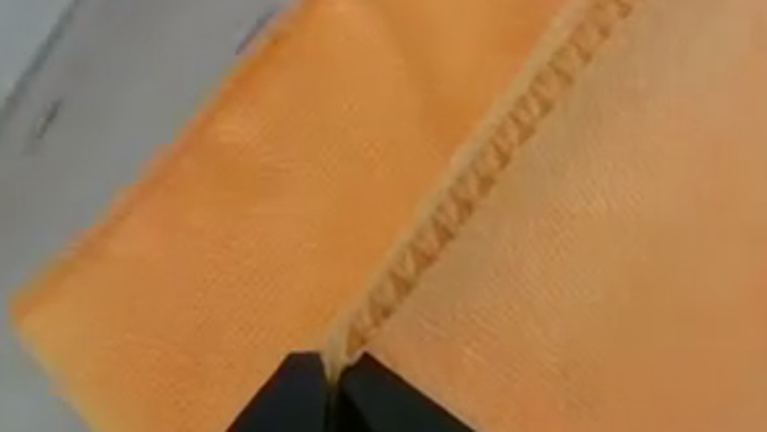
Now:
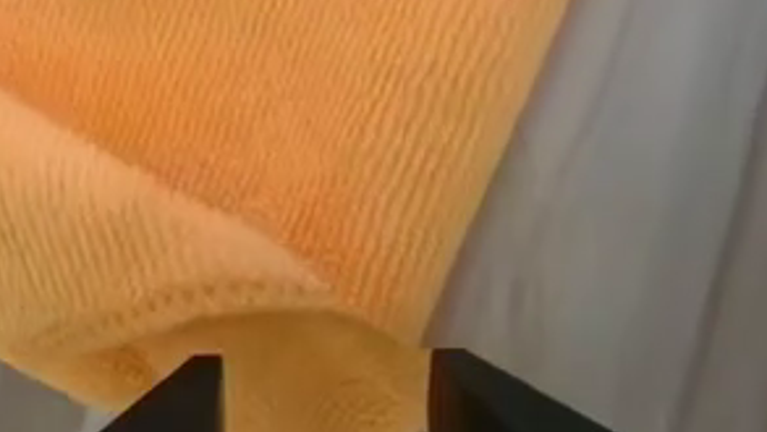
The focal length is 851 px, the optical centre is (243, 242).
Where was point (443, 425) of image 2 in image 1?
on the gripper
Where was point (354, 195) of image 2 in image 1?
out of view
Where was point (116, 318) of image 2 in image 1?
out of view
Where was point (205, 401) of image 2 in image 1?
on the gripper
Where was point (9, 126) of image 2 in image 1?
out of view
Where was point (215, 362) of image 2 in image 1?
on the gripper
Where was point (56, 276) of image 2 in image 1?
out of view
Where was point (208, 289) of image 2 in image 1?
out of view
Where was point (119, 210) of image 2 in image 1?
out of view
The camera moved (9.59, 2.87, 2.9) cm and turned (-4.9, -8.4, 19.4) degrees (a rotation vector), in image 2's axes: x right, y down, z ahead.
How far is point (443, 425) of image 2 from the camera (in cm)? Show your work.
Same point in image 1: it moves with the camera, so can't triangulate
Depth ≈ 9.9 cm
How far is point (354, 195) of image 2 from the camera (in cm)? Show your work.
Same point in image 1: out of view, so can't triangulate
Depth ≈ 13.9 cm
